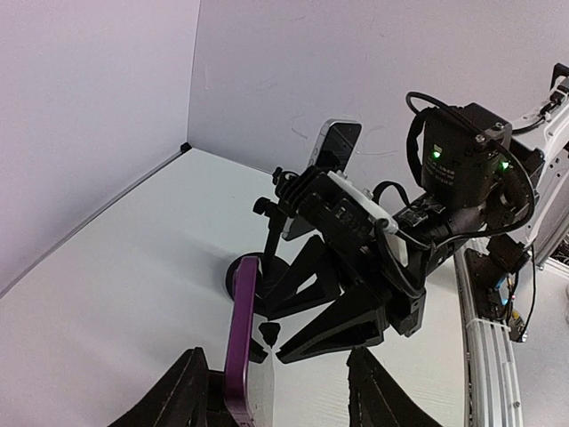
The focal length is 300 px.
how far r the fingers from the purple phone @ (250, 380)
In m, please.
approx 0.017 m
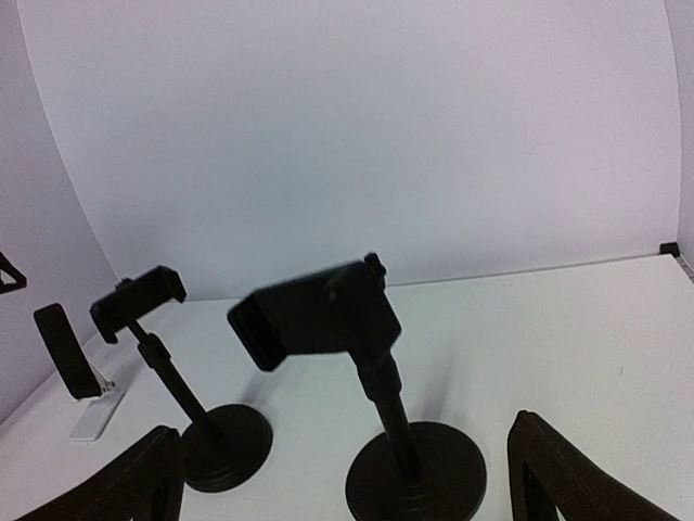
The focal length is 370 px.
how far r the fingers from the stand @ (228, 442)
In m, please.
approx 0.299 m
